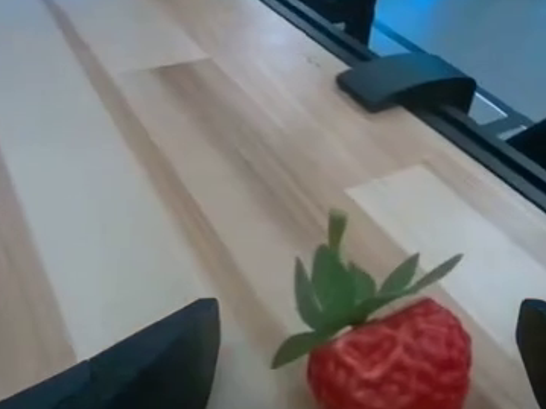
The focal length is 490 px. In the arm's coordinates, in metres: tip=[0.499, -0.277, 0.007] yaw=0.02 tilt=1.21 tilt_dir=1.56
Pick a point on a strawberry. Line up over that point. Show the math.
Strawberry: at (388, 364)
Going straight down, the gripper lands at: (378, 320)
Gap right in the image ≈ -0.001 m
Gap up in the image ≈ -0.021 m
Image right, in the arm's axes = (cos(yaw), sin(yaw)) = (cos(0.02), sin(0.02)) = (1.000, 0.020)
Image up, in the arm's axes = (-sin(yaw), cos(yaw)) = (-0.020, 1.000)
Move = gap right × image right + gap up × image up = -0.001 × (1.000, 0.020) + (-0.021) × (-0.020, 1.000) = (-0.001, -0.021) m
Goal = tip + move = (0.499, -0.277) + (-0.001, -0.021) = (0.498, -0.298) m
Distance to move = √((-0.001)² + (-0.021)²) = 0.021 m
Lined up before the move (within 0.02 m)? 0.021 ≥ 0.02, so no
